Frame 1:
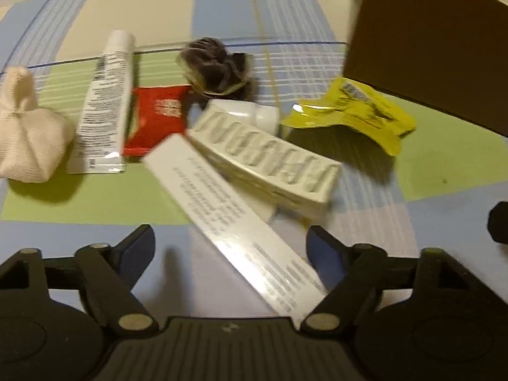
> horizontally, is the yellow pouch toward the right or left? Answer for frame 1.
Right.
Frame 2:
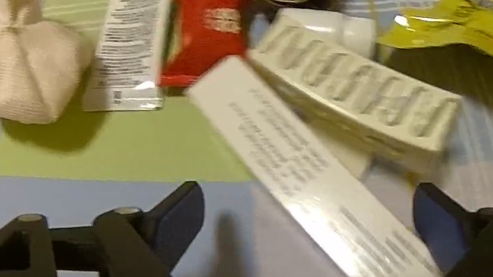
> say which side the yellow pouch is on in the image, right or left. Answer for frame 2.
Right.
